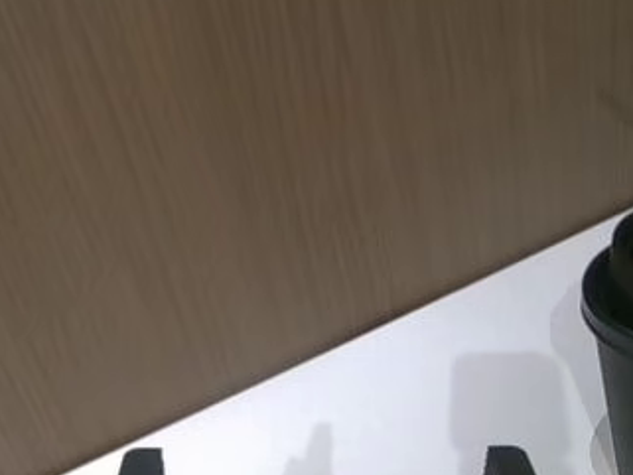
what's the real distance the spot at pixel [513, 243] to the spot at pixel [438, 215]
That's roughly 0.065 metres.
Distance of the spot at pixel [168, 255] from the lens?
Around 0.375 metres.
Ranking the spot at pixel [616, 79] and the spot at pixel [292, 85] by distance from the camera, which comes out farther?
Farther: the spot at pixel [616, 79]
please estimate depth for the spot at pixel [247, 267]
The spot at pixel [247, 267] sits about 0.398 metres away.
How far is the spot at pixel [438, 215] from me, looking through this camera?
It's about 0.449 metres away.
